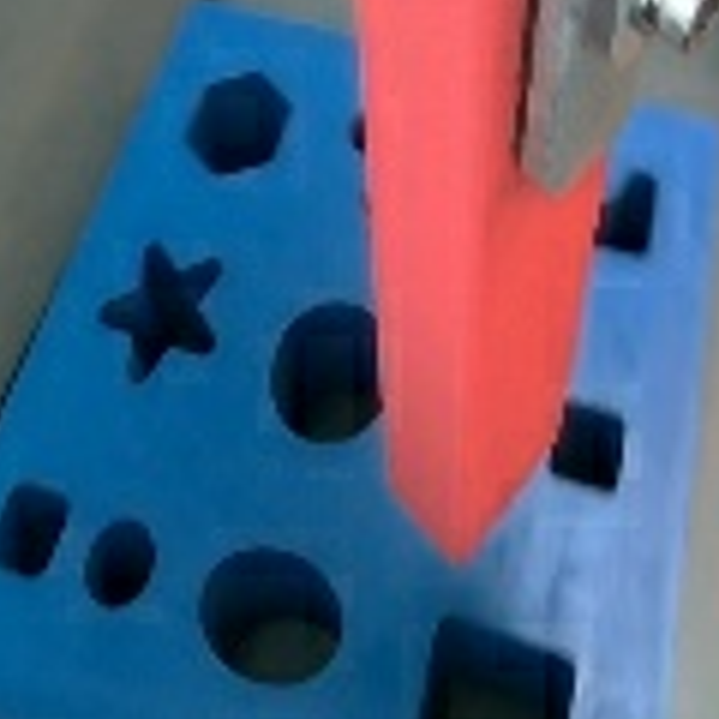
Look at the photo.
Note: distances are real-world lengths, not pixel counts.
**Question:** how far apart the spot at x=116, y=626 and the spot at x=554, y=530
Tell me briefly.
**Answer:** Roughly 137 millimeters in a straight line.

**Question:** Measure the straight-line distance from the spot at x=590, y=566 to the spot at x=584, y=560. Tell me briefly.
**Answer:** roughly 2 millimeters

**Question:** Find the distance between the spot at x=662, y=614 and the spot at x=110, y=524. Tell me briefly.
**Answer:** 175 millimeters or so.

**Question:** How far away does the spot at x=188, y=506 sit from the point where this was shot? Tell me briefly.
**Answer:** About 313 millimeters.

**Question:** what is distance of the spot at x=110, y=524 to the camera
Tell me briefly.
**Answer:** 314 millimeters from the camera.

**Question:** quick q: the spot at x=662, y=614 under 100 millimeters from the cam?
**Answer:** No

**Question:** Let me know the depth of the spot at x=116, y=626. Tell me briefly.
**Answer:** I'd say 299 millimeters.

